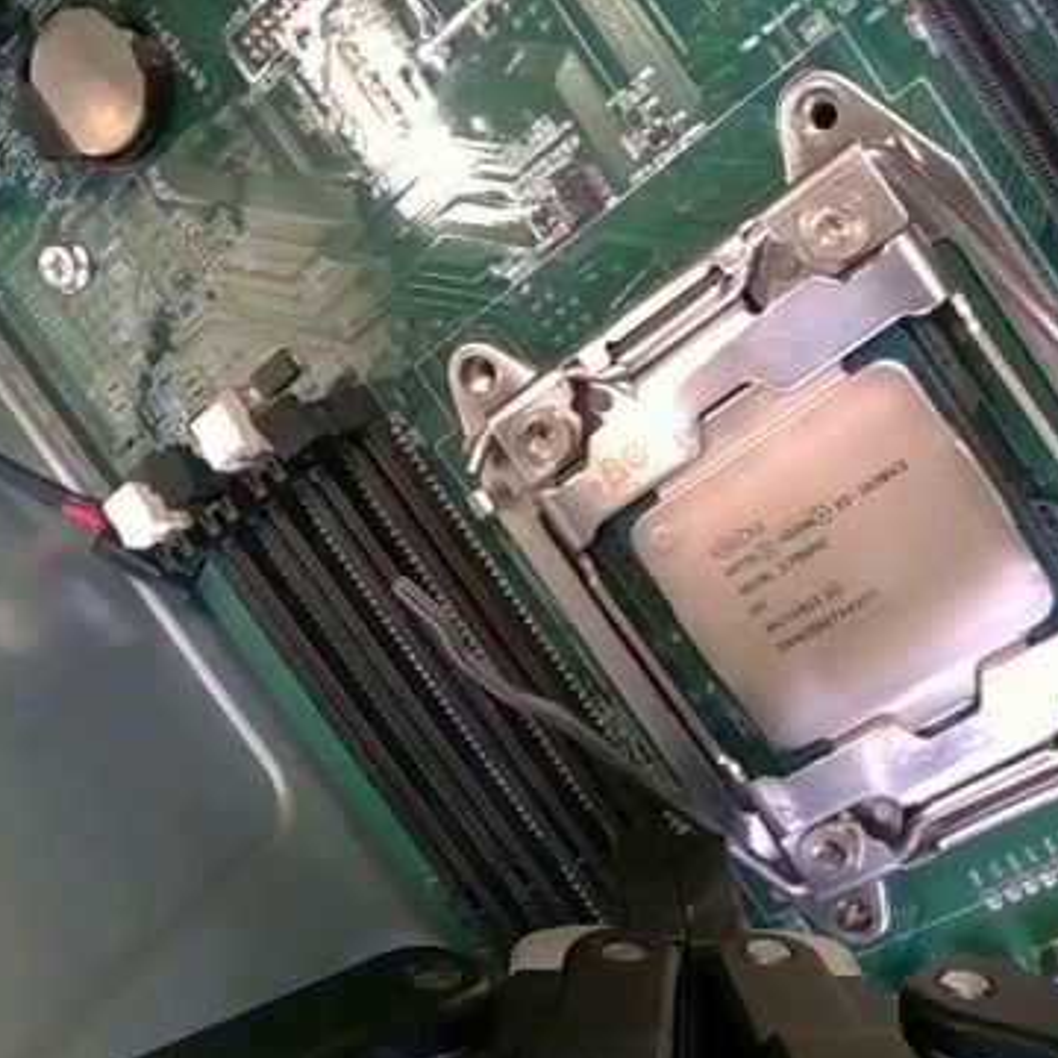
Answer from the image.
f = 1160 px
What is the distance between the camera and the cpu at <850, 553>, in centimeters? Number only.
14.7
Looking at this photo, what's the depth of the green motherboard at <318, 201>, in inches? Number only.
6.5
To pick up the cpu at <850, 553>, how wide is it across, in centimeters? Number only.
4.3
